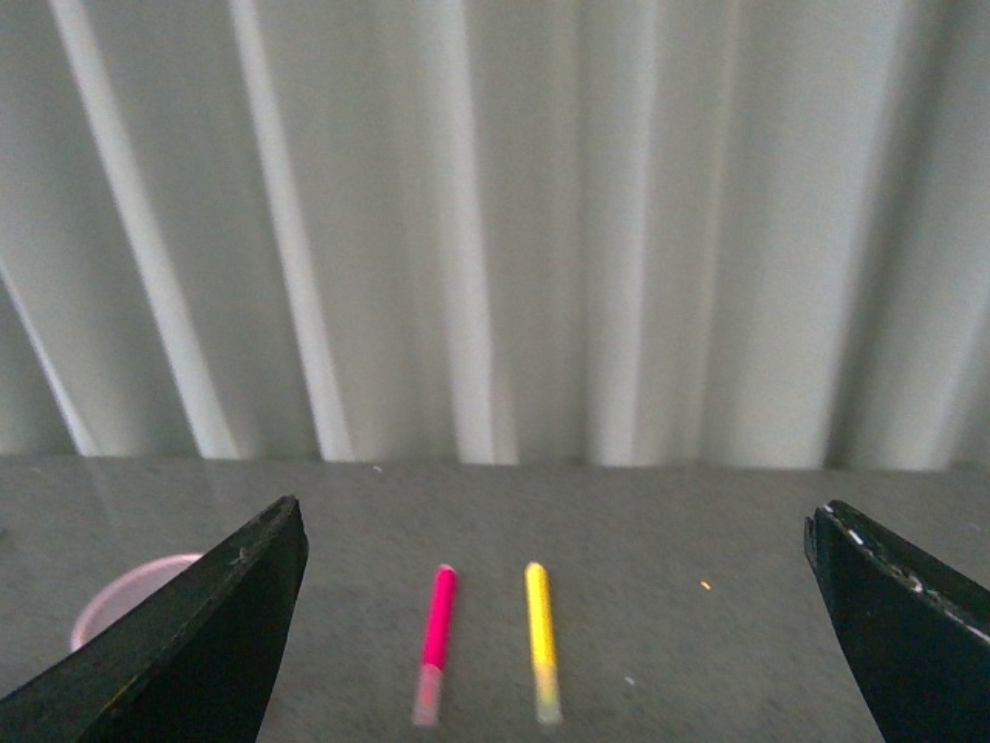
[request] What's the range from the camera to the pink pen seen at x=438, y=627?
[reply] 46.0 centimetres
[request] How far do the fingertips need to slide left or right to match up with the pink pen seen at x=438, y=627?
[reply] Left 5.2 centimetres
[request] Tell me the along-axis distance from the gripper's tips to the yellow marker seen at x=537, y=584.
[reply] 26.9 centimetres
[request] how much up/down does the arm need to go, in the gripper frame, to face the yellow marker seen at x=537, y=584 straight on
[reply] Down 31.9 centimetres
